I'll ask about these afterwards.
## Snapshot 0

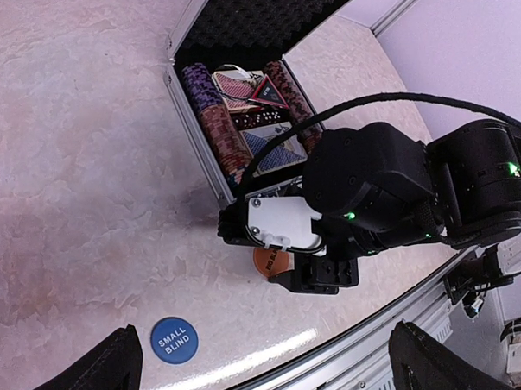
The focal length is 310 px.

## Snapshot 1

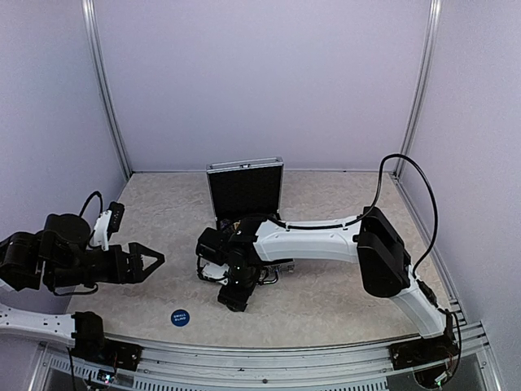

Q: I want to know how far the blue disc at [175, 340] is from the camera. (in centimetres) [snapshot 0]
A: About 27.7 centimetres
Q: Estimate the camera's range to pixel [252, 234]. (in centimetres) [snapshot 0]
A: About 24.6 centimetres
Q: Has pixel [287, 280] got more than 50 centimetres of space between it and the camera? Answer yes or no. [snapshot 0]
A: No
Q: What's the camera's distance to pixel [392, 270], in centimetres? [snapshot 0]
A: About 46.6 centimetres
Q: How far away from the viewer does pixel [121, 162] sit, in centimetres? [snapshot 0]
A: About 32.1 centimetres
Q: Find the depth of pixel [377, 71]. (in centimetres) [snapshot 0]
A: About 71.9 centimetres
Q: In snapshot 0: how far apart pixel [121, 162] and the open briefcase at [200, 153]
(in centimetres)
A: About 9.5 centimetres
